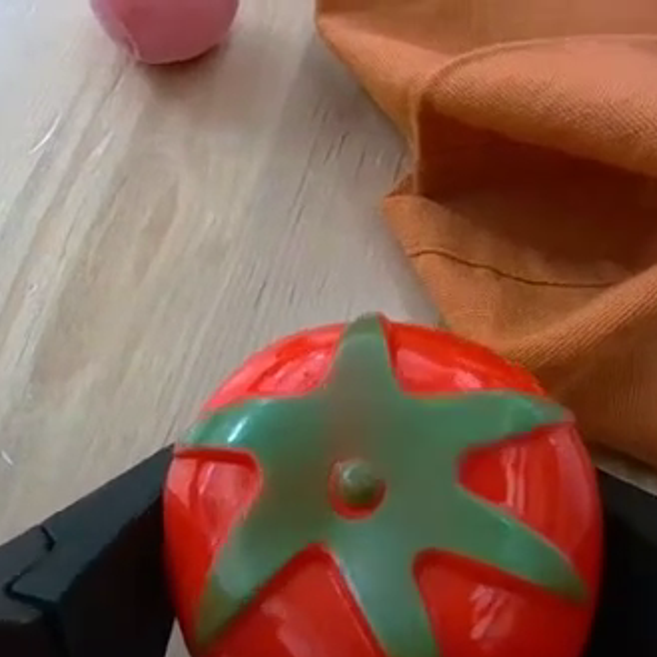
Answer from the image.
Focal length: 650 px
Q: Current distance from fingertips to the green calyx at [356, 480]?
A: 3.9 cm.
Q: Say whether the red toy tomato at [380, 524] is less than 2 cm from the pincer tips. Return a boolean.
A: False
